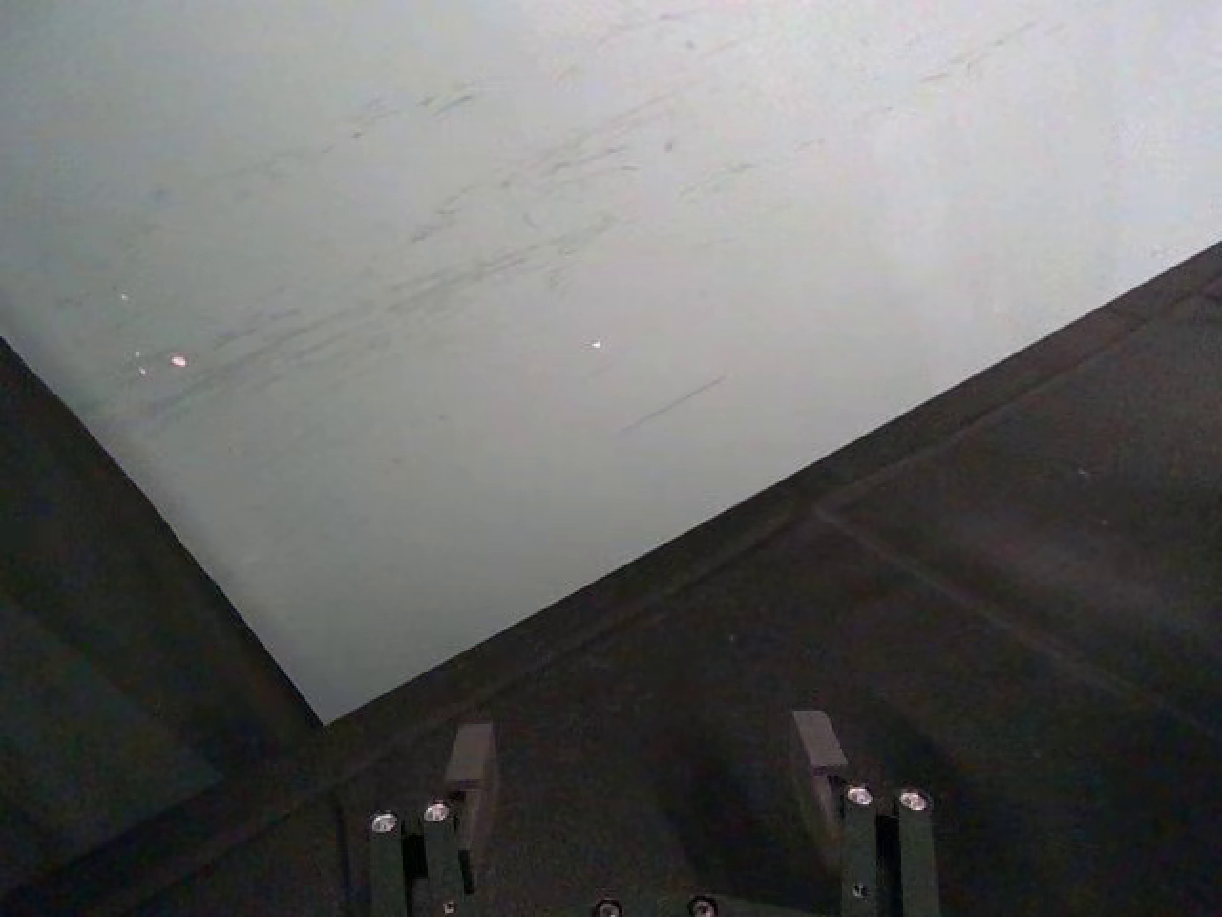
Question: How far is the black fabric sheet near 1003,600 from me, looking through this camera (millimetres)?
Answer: Approx. 318 mm.

